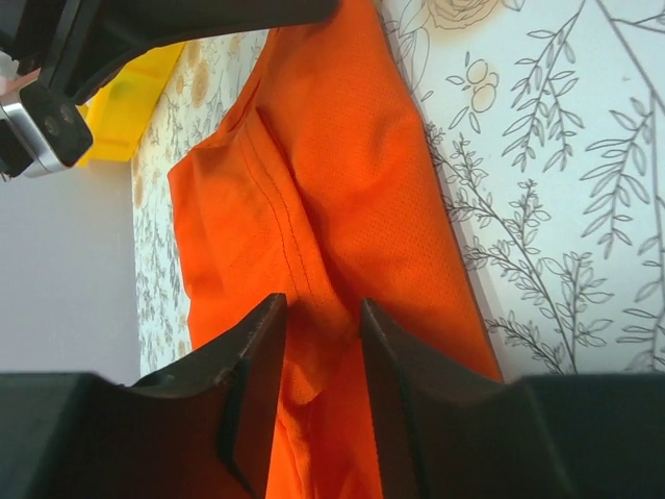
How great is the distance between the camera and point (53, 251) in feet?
1.509

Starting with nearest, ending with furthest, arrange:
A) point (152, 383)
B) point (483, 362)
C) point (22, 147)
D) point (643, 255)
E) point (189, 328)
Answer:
1. point (152, 383)
2. point (643, 255)
3. point (483, 362)
4. point (22, 147)
5. point (189, 328)

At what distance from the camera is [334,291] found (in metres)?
0.152

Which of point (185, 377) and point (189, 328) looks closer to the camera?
point (185, 377)

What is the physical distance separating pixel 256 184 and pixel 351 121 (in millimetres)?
56

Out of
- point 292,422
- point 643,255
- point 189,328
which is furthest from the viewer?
point 189,328

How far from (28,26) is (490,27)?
165mm

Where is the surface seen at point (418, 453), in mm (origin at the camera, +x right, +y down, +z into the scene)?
(13, 32, 63)

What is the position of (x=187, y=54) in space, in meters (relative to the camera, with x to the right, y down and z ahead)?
(-0.136, -0.183, 0.379)

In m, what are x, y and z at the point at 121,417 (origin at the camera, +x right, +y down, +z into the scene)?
(-0.022, 0.017, 0.041)

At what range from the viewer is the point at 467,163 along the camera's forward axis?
14.5 cm

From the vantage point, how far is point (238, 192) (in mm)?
198

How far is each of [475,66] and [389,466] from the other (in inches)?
5.15

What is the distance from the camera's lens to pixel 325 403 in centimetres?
16.2

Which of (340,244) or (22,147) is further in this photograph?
(22,147)

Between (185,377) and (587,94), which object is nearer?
(185,377)

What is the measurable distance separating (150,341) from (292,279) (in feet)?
1.107

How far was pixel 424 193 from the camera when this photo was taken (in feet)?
0.478

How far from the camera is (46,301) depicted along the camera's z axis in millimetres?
440

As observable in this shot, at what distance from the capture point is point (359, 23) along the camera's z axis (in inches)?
6.80

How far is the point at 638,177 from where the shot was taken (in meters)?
0.106

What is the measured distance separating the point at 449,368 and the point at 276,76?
17.6 cm
